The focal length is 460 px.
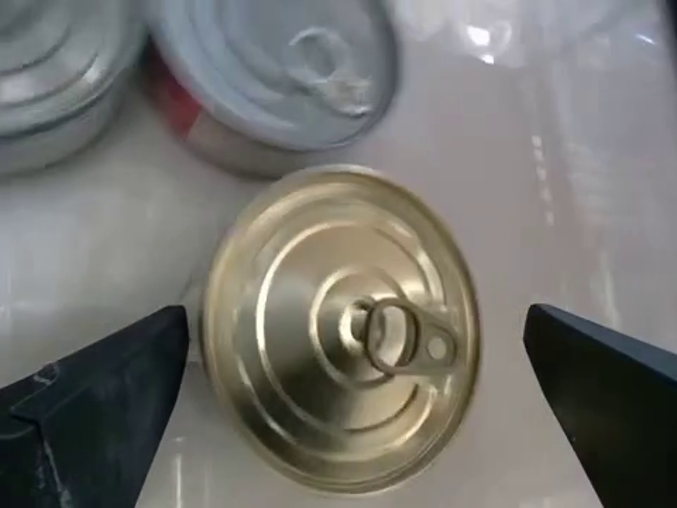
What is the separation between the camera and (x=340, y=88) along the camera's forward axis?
14.9 cm

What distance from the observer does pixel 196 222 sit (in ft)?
0.50

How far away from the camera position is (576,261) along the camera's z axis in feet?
0.83

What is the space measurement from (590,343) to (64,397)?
0.09 metres

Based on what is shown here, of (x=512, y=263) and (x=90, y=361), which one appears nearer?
(x=90, y=361)

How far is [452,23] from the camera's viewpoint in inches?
9.42

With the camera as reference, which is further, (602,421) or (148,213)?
(148,213)

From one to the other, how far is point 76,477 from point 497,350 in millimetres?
184

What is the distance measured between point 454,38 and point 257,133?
0.511 ft

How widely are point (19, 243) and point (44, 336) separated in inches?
1.07

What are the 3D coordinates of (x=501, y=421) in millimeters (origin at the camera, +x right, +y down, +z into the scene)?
(72, 74, 204)

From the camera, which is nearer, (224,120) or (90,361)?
(90,361)

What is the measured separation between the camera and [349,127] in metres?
0.15

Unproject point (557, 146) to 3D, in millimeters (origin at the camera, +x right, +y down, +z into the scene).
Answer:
(125, -62, 265)

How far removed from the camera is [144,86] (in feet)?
0.49

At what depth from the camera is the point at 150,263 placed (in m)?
0.14

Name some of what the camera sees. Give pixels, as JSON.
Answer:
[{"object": "gold-topped tin", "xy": [342, 325]}]

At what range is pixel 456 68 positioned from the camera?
23.4 centimetres
